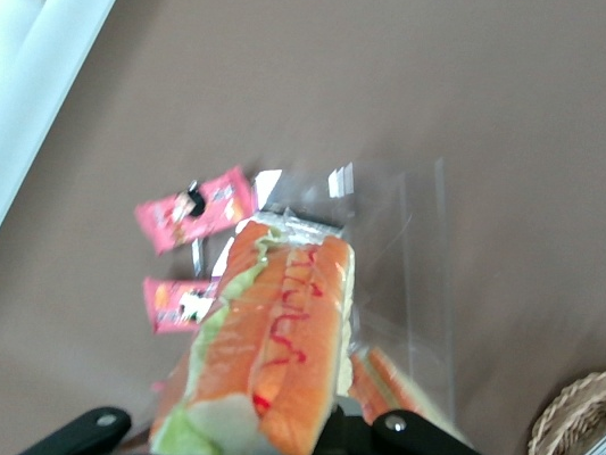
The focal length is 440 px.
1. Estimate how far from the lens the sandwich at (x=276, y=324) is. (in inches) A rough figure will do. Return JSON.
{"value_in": 5}
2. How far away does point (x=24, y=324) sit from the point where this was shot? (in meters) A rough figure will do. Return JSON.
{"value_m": 0.53}
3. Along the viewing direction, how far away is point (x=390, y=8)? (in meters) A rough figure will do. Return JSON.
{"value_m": 0.49}
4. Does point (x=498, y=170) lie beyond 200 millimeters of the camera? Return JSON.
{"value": true}
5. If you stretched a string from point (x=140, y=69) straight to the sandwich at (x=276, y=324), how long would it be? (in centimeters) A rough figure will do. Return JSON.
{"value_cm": 49}
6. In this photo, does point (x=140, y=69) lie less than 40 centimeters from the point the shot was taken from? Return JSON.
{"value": false}
